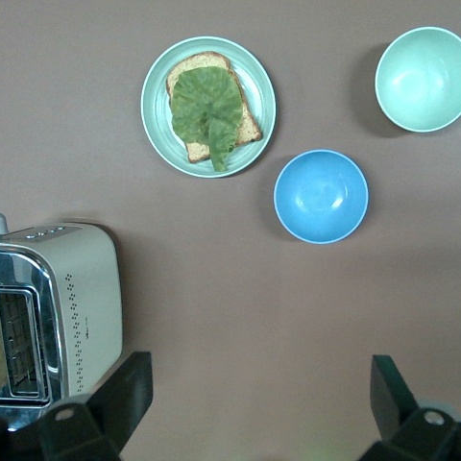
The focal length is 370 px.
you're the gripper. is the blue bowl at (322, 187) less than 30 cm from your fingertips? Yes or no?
no
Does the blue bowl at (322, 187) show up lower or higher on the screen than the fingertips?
higher
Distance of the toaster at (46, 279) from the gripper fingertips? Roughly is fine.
~39 cm
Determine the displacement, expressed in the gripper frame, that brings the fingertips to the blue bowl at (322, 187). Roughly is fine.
7 cm to the right, 10 cm up, 42 cm forward
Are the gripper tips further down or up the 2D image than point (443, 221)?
down
